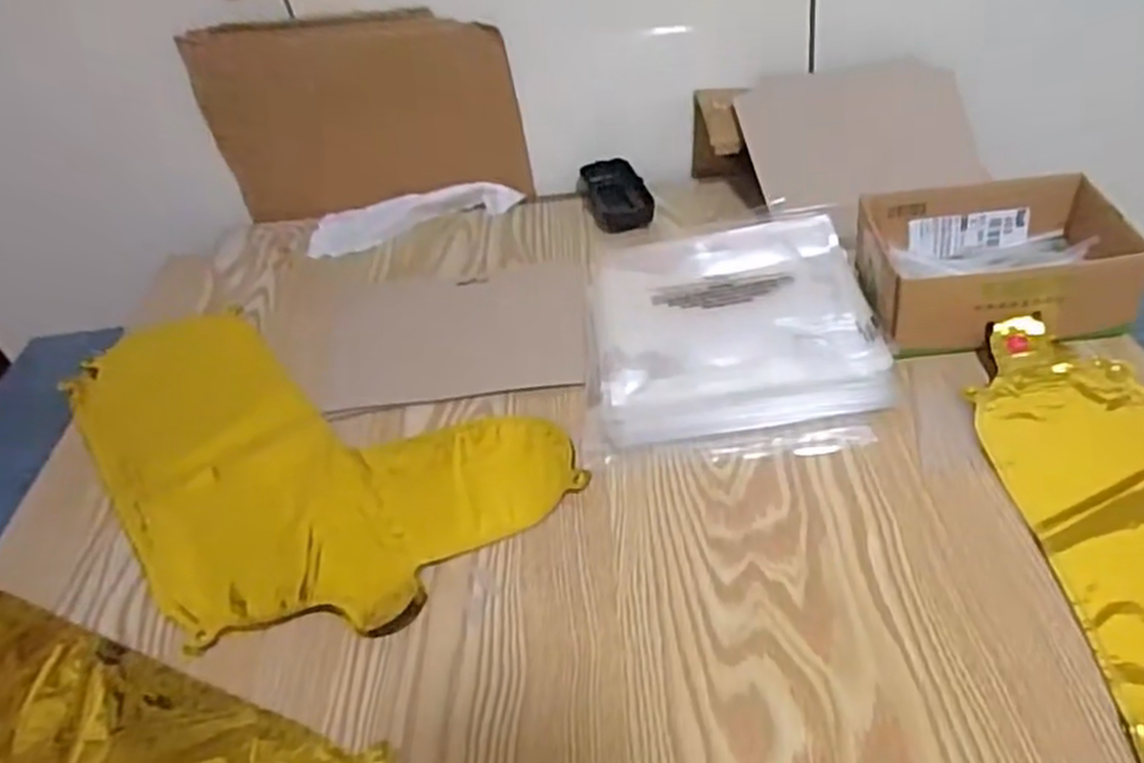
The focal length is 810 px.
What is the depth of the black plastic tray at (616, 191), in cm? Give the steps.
Edge pixels: (580, 195), (652, 195)
True size ≈ 7.1 cm
Size in pixels = 652 - 580 = 72 px
Distance = focal length * true size / size in pixels = 810 * 7.1 / 72 = 79.9 cm
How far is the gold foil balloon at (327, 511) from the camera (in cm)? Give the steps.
Edge pixels: (100, 481), (587, 481)
True size ≈ 35.2 cm
Size in pixels = 587 - 100 = 487 px
Distance = focal length * true size / size in pixels = 810 * 35.2 / 487 = 58.5 cm
